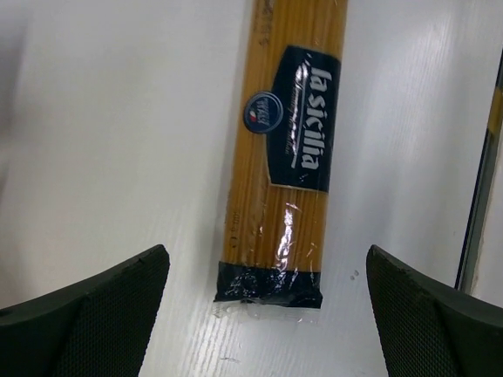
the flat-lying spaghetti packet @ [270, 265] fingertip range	10 cm.
